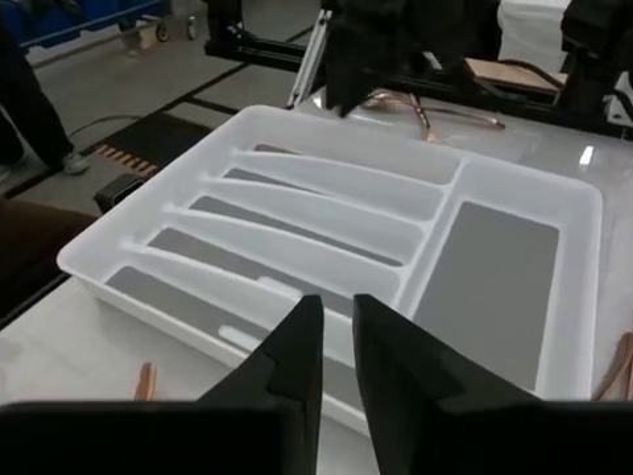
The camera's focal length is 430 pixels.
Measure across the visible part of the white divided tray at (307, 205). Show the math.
Real size ≈ 39.1 cm
Edges: (104, 216), (592, 335)
Size in the image = sqrt((592 - 104)^2 + (335 - 216)^2) = 502 px
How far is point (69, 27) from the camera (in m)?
2.976
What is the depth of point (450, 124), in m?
0.585
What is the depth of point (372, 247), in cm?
39.9
